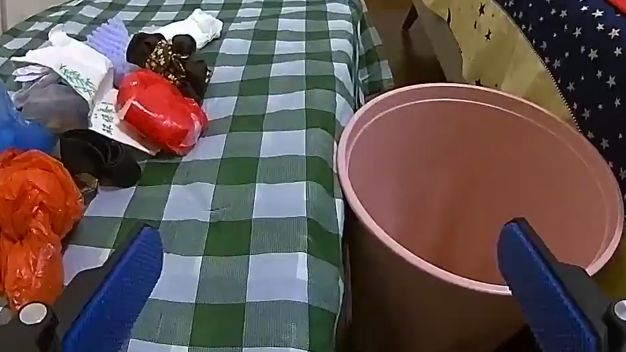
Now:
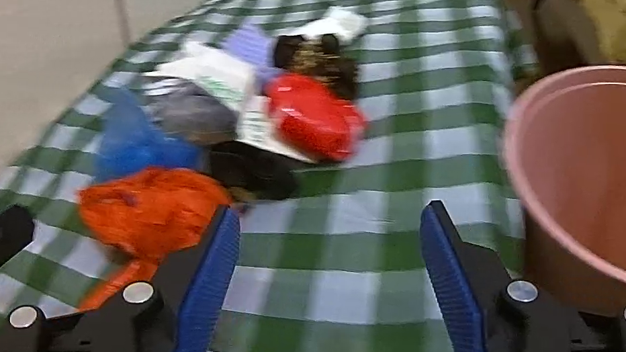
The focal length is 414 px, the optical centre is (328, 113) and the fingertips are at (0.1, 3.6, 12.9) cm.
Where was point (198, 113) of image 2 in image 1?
[56, 101]
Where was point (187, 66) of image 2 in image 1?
[51, 55]
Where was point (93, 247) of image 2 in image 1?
out of view
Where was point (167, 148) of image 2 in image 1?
[26, 132]
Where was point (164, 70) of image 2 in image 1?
[31, 57]
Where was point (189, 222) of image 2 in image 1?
[36, 198]
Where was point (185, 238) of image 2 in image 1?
[33, 215]
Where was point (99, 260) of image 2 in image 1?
out of view
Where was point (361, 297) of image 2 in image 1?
[190, 279]
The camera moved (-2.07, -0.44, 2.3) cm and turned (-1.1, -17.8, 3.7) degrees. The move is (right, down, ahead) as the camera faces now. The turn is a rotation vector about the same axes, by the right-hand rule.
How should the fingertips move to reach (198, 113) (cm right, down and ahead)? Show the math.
Match in image 1: (56, 101)
Lens distortion: too large to triangulate
Estimated depth ≈ 28.0 cm
Right of the camera ≈ -9.1 cm
Down from the camera ≈ 0.0 cm
Offset = (right, down, depth) - fingertips = (-9.1, 0.0, 28.0) - (0.1, 3.6, 12.9) = (-9.2, -3.6, 15.1) cm
Between the fingers? no
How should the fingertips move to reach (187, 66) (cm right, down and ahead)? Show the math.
Match in image 1: (51, 55)
Lens distortion: too large to triangulate
Estimated depth ≈ 27.1 cm
Right of the camera ≈ -9.7 cm
Down from the camera ≈ -3.3 cm
Offset = (right, down, depth) - fingertips = (-9.7, -3.3, 27.1) - (0.1, 3.6, 12.9) = (-9.8, -6.9, 14.2) cm
Between the fingers? no
